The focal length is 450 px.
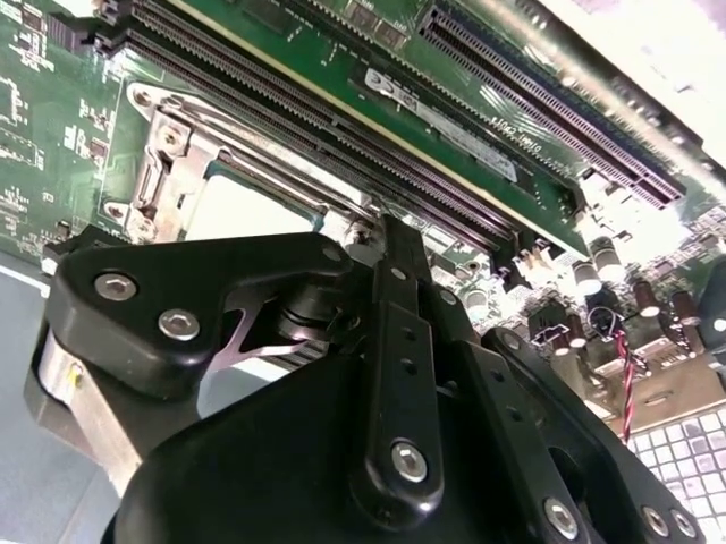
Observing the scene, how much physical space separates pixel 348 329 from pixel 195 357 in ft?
0.139

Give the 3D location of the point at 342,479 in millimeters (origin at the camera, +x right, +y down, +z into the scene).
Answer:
(-3, 30, 63)

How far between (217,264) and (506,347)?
72mm

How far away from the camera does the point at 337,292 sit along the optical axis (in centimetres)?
11.3

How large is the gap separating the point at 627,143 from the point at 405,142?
0.215 ft

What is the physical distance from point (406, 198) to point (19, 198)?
0.154 meters

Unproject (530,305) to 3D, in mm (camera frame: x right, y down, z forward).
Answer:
(69, 15, 183)

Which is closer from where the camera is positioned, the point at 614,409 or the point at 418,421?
the point at 418,421

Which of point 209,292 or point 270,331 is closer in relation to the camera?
point 209,292

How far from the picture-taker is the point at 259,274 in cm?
9.2

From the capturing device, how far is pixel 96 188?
0.168 metres

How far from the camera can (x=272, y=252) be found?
10.2cm

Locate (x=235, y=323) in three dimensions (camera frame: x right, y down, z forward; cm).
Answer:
(-2.7, 1.1, 9.6)

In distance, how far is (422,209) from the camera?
0.151 meters

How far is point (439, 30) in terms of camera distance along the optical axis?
0.105 meters

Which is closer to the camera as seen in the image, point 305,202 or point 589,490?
point 589,490

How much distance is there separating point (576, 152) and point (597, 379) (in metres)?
0.101

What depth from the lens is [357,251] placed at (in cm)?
13.0

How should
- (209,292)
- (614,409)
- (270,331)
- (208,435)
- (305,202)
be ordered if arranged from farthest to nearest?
(614,409), (305,202), (270,331), (209,292), (208,435)

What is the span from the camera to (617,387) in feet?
0.608

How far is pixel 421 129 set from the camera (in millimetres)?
108

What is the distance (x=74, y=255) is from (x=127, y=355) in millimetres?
20

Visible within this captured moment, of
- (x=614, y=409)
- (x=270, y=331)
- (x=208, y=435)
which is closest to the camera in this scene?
(x=208, y=435)
